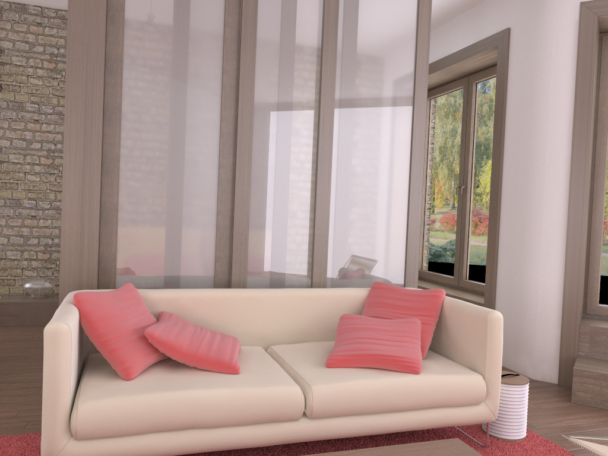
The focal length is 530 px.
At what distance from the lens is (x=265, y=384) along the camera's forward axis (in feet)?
7.89

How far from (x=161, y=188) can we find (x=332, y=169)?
1114mm

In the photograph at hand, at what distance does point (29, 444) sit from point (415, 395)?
6.33 feet

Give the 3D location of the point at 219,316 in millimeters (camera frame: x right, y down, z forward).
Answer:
(-490, 517, 3068)

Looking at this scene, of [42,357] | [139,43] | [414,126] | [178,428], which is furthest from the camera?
[42,357]

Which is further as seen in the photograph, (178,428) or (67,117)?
(67,117)

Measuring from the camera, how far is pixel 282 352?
2.99 metres

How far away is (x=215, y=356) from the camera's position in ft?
8.36

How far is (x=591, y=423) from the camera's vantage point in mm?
3257

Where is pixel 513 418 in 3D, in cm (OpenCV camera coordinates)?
(116, 105, 291)

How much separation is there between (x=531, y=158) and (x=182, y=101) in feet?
9.03

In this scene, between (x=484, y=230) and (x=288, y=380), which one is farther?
(x=484, y=230)

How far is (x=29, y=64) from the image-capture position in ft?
17.8

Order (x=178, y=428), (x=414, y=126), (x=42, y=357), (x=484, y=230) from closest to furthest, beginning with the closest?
(x=178, y=428) → (x=414, y=126) → (x=42, y=357) → (x=484, y=230)

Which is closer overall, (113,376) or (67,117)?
(113,376)

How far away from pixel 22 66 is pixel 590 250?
5639mm

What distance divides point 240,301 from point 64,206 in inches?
44.9

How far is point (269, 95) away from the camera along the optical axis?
3421 mm

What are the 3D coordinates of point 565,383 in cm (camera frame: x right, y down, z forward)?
(198, 117, 398)

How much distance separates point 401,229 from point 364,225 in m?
0.29

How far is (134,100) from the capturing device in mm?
3199

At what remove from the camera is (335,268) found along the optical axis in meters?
3.57

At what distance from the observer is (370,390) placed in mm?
2502
